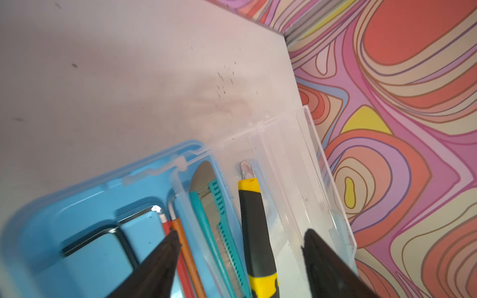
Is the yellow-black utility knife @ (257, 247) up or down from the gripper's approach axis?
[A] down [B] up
A
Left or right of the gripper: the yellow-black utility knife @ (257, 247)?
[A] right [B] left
A
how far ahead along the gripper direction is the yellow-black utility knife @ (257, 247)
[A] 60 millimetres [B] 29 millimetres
A
